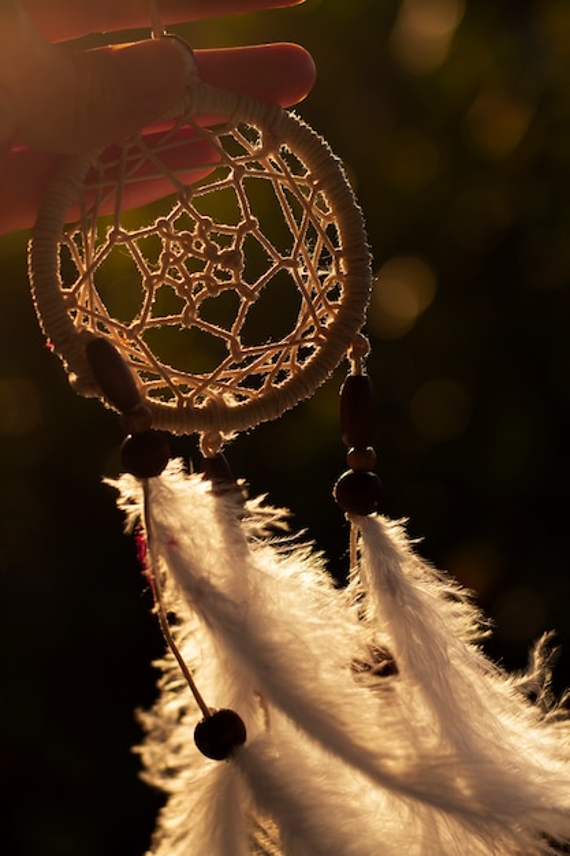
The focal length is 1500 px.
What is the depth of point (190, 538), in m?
0.366
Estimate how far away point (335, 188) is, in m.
0.392
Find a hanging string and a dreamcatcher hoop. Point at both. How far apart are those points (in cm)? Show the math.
Hanging string: pixel (161, 607), depth ≈ 36.1 cm
Dreamcatcher hoop: pixel (207, 261), depth ≈ 40.3 cm
Gap in the image plane ≈ 8.8 cm
Depth gap = 40.3 - 36.1 = 4.2 cm
Total distance = √(gap in the image plane² + depth gap²) = √(8.8² + 4.2²) = 9.8 cm
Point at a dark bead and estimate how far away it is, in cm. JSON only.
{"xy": [112, 375], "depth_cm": 35.7}
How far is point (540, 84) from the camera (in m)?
0.583
